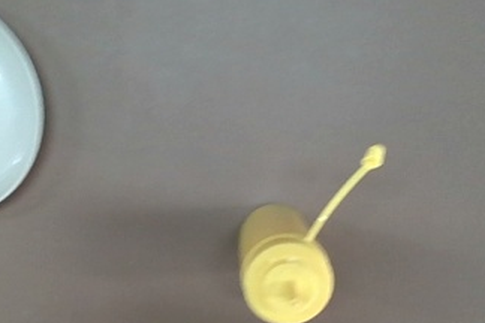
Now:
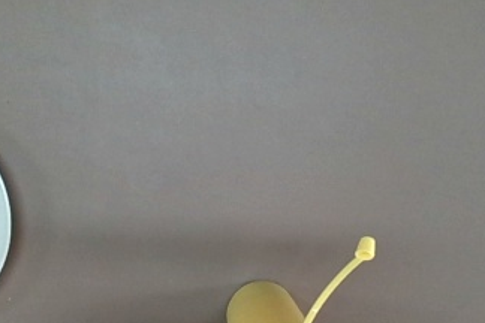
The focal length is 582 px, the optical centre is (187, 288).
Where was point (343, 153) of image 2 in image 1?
[369, 84]
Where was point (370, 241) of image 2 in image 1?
[378, 149]
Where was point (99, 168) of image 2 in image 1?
[130, 78]
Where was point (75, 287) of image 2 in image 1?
[97, 195]
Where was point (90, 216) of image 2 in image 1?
[117, 125]
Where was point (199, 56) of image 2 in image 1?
out of view
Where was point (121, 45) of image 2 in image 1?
out of view
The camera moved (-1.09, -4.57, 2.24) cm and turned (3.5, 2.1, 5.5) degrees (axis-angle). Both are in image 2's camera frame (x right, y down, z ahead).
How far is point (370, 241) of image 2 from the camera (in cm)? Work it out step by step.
Same point in image 1: (378, 149)
Lens distortion: small
Without the rotation = (378, 149) rotated by (-3.5, -2.1, -5.5) degrees = (340, 171)
Disparity in y = 171 − 241 = -70 px
Pixels from centre = 171 − 288 = -117 px
Depth = (focal length × move down − pixels from centre × move ahead) / disparity = (582 × (-4.57) − (-117) × 2.24) / (-70) = (-2659.74 − (-262.08)) / (-70) = -2397.66 / (-70) = 34.3 cm
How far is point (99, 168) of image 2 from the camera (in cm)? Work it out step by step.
Same point in image 1: (130, 78)
Lens distortion: small
Without the rotation = (130, 78) rotated by (-3.5, -2.1, -5.5) degrees = (92, 124)
Disparity in y = 124 − 168 = -44 px
Pixels from centre = 124 − 288 = -164 px
Depth = (focal length × move down − pixels from centre × move ahead) / disparity = (582 × (-4.57) − (-164) × 2.24) / (-44) = (-2659.74 − (-367.36)) / (-44) = -2292.38 / (-44) = 52.1 cm
